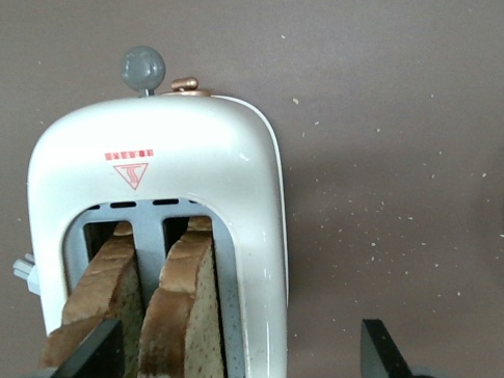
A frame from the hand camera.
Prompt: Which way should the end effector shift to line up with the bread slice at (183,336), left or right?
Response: left

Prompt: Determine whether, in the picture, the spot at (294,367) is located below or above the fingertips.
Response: below

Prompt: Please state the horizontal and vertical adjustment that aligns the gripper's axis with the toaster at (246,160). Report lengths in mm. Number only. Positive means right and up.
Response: (-1, 67)

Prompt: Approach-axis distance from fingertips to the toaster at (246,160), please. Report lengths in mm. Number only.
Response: 41

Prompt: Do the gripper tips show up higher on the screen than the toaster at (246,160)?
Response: no

